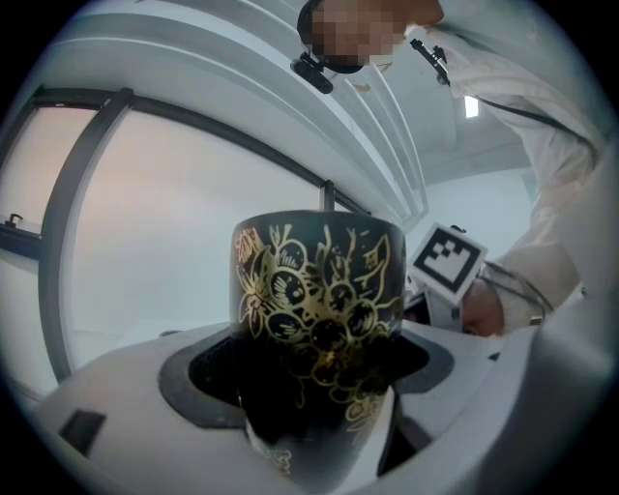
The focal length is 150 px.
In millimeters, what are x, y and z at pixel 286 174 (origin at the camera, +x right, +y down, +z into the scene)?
(-227, -690, 1273)

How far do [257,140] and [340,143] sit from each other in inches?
32.42

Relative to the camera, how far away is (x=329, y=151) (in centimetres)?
113.9

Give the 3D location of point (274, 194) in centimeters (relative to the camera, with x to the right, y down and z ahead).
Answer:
(-30.1, -43.6, 113.5)

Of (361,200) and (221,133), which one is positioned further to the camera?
(361,200)

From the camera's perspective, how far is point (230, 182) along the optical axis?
2.843 ft

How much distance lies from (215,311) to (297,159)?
1370mm

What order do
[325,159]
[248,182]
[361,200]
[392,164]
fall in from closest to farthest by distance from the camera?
[248,182]
[325,159]
[392,164]
[361,200]

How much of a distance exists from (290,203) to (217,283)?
34.41 inches

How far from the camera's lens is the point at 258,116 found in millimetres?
755

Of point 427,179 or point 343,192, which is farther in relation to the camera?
point 427,179

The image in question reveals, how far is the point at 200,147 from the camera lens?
2.322ft

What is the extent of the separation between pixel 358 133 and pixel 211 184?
4.410 ft

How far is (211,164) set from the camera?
767 mm

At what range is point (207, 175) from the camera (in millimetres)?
749

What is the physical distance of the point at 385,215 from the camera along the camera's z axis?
2246 mm

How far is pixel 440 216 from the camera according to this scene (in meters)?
2.183

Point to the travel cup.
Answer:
[314, 281]
